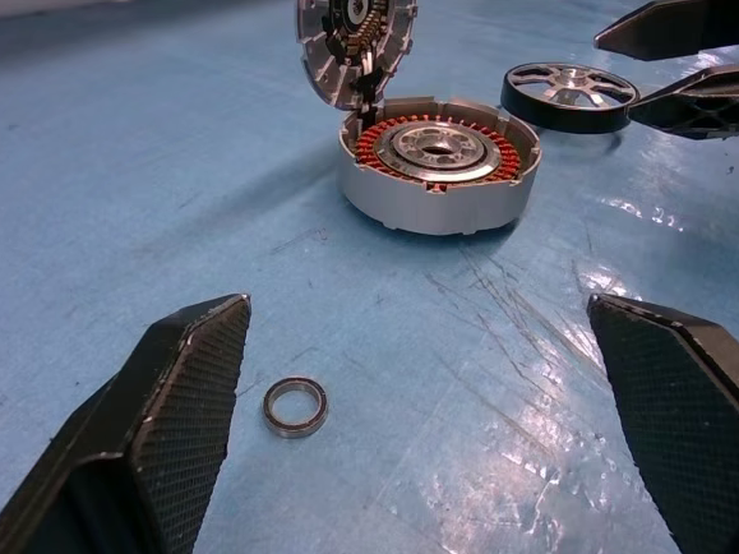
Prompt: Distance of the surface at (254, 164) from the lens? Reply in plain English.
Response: The distance between the lens and the surface at (254, 164) is 274 mm.

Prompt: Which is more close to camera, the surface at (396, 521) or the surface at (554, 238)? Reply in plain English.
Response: Between the surface at (396, 521) and the surface at (554, 238), the one closer to the camera is the surface at (396, 521).

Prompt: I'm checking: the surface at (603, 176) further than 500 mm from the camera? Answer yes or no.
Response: no

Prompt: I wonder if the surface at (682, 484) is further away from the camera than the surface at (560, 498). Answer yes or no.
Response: no

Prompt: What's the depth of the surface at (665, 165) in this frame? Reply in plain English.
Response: The estimated depth of the surface at (665, 165) from the camera is 298 mm.

